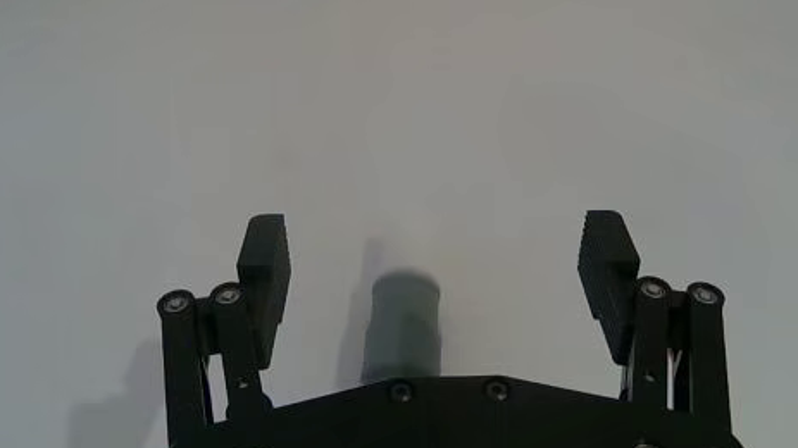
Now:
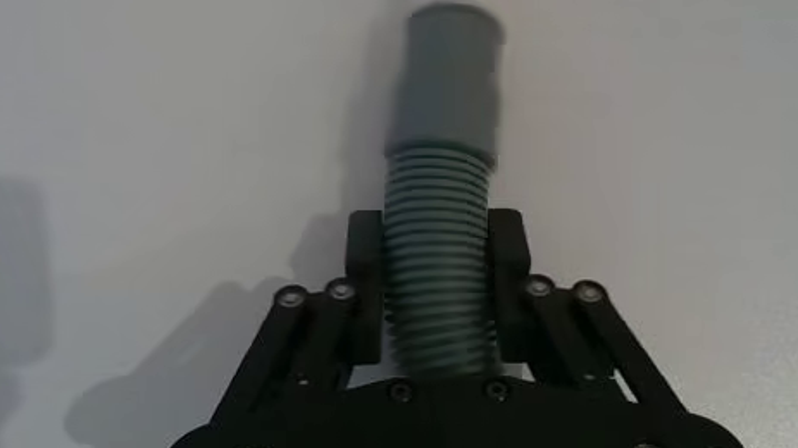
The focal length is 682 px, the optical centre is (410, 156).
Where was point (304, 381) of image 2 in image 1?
on the gripper
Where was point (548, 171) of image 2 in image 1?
hidden
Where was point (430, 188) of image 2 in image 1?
hidden
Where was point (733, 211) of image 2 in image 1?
hidden
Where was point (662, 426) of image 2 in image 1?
on the gripper
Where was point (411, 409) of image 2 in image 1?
on the gripper
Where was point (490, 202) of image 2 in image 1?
hidden
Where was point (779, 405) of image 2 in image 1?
out of view
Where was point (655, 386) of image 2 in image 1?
on the gripper
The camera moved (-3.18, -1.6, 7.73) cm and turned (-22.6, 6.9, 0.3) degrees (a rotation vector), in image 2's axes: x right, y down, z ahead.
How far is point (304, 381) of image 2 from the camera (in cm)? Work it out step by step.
Same point in image 1: it moves with the camera, so can't triangulate
Depth: about 13.0 cm
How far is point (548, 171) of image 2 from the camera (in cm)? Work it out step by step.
Same point in image 1: hidden, so can't triangulate
Depth: about 16.9 cm
